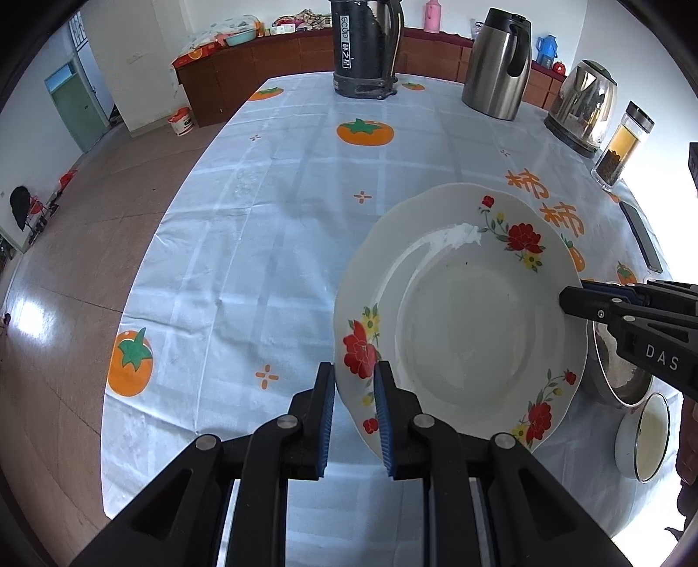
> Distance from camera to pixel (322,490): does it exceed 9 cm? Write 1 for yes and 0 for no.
1
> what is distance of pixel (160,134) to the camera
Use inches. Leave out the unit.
84.0
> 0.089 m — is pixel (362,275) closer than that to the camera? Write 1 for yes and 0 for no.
0
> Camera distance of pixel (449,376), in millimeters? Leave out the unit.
150
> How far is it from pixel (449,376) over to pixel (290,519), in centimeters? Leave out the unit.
17.3
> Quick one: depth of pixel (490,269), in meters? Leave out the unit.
0.158
